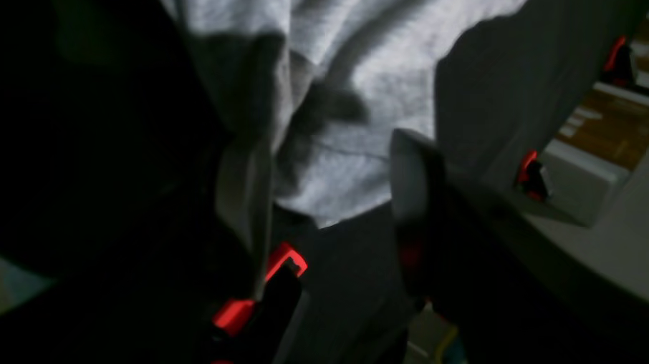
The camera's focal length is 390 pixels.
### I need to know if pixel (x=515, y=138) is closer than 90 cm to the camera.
Yes

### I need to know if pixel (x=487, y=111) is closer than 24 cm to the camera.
No

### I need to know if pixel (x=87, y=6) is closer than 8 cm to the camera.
No

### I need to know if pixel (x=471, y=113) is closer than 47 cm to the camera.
Yes

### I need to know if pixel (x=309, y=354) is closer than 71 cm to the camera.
Yes

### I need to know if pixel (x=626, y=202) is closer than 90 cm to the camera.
No

